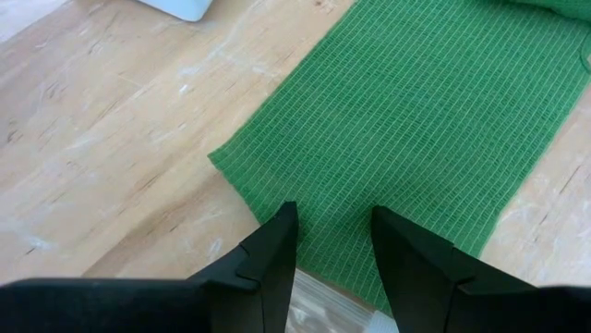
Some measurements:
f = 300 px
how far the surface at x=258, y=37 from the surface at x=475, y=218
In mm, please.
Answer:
113 millimeters.
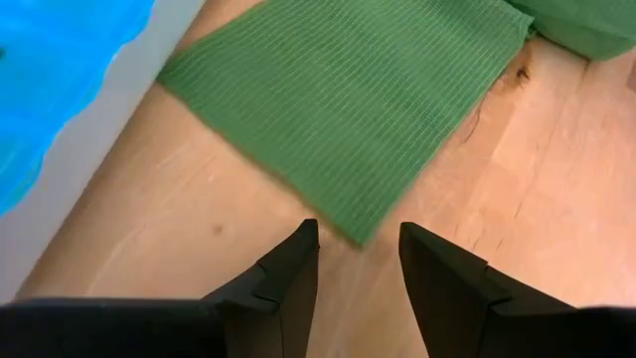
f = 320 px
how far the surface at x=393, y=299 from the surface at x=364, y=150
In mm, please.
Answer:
55 millimeters.
